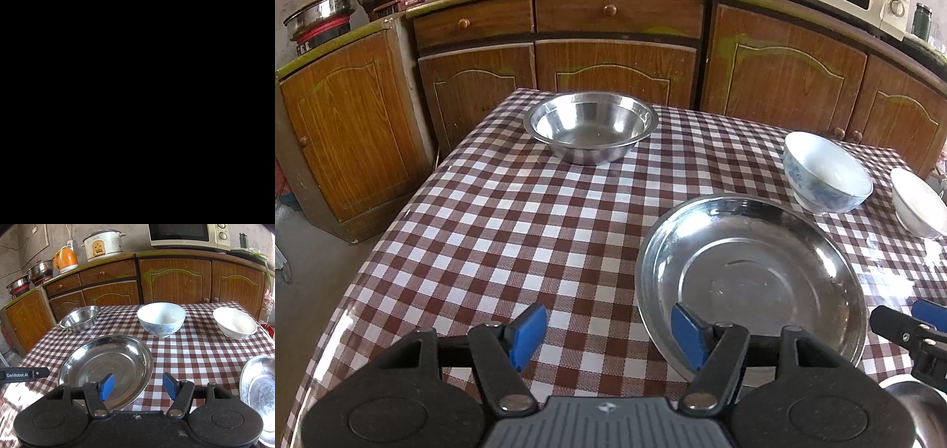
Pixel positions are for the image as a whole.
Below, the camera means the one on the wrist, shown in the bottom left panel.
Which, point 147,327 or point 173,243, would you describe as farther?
point 173,243

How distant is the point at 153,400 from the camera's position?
20.4cm

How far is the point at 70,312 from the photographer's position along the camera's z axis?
1.544 ft

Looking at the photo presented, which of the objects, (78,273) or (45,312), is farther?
(45,312)

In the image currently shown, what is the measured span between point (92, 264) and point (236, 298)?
32.87 inches

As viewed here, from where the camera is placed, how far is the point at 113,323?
0.436m

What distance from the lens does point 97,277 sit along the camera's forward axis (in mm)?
652

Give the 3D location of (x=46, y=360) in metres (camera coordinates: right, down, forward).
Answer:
(-0.289, 0.050, 0.325)

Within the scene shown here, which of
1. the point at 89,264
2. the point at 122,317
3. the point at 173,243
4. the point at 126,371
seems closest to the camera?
the point at 126,371

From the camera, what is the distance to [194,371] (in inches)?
9.37

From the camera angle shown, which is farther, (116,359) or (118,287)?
(118,287)

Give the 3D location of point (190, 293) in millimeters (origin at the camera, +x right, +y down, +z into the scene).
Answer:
(273, -267, 582)

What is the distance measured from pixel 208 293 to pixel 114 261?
1.733 ft

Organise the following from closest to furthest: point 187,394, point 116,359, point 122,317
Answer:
point 187,394 < point 116,359 < point 122,317

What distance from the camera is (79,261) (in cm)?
101.1

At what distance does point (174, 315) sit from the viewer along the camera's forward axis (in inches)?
13.63

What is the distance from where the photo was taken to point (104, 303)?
752mm

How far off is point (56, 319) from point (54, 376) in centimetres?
90.0

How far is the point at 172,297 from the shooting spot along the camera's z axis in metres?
0.626

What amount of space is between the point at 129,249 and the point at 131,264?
1.640 ft

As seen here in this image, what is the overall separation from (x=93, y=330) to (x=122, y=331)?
0.112m

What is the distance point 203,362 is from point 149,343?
142mm

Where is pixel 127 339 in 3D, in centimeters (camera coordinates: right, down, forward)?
(-2.6, -1.4, 30.3)
